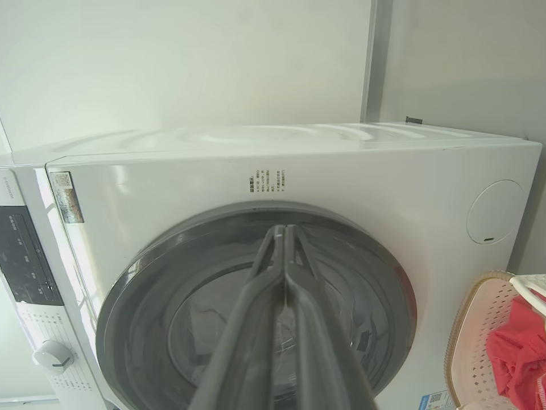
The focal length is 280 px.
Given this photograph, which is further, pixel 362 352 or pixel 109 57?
pixel 109 57

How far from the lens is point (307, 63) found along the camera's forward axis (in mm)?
875

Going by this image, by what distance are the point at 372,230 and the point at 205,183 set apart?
25.0cm

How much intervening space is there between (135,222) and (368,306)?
0.367 meters

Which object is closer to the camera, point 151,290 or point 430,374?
point 151,290

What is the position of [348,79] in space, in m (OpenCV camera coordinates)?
(0.241, -0.396, 0.896)

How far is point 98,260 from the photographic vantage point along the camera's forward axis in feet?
1.306

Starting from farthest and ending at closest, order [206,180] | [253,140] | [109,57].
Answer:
1. [109,57]
2. [253,140]
3. [206,180]

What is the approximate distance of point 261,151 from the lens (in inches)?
15.13

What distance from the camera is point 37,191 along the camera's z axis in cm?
38.1

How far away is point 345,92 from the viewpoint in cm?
90.8

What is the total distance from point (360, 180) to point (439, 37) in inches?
21.25

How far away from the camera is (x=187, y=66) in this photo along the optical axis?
85.8cm

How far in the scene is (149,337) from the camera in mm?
421

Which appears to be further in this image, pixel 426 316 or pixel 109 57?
pixel 109 57

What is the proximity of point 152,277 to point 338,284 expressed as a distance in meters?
0.267

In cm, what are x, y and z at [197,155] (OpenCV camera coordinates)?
(-9.6, -6.2, 37.3)

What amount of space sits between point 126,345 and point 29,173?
0.876ft

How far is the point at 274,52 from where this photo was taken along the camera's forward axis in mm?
861

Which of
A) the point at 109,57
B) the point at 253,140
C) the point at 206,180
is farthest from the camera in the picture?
the point at 109,57

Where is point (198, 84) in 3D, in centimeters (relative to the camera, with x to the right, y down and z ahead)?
(-21.9, -35.4, 87.3)

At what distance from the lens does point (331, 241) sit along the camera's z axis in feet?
1.275

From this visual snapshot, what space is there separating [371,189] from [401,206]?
58mm
